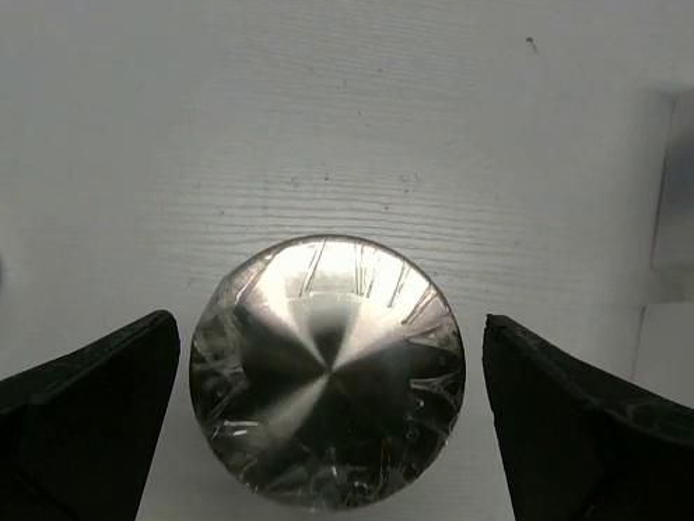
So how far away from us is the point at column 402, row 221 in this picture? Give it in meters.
0.295 m or so.
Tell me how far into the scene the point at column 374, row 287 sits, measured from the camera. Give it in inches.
It's roughly 5.4 in from the lens.
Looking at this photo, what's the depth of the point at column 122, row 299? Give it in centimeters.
It's 28.0 cm away.
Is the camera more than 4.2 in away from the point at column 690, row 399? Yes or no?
Yes
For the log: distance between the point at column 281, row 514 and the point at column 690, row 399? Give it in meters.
I get 0.201 m.
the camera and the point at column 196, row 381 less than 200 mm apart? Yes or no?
Yes
